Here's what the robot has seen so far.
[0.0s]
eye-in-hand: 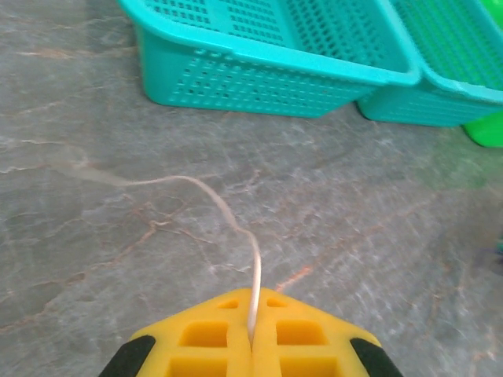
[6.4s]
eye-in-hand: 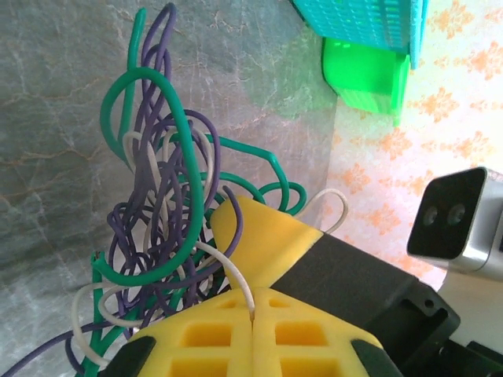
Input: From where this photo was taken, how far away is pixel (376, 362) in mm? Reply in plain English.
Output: About 56 mm.
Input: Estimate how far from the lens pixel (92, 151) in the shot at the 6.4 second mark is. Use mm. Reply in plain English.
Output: Its depth is about 123 mm.
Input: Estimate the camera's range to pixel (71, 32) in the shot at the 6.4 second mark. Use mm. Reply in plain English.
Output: It's roughly 108 mm from the lens.
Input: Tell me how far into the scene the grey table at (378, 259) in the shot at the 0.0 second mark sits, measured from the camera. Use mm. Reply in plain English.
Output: Estimated at 303 mm.
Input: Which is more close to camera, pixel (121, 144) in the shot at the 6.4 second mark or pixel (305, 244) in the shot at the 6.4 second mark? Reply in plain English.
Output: Pixel (305, 244) in the shot at the 6.4 second mark sits closer.
